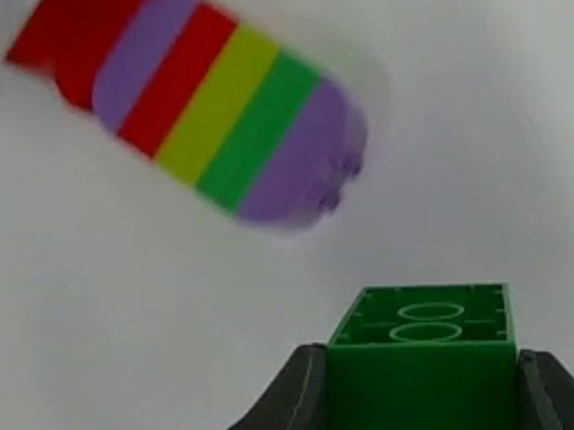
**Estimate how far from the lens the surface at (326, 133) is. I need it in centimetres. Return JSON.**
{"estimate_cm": 32.5}

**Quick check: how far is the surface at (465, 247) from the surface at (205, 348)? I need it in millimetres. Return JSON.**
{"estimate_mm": 112}

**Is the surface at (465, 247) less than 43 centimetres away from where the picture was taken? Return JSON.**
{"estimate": true}

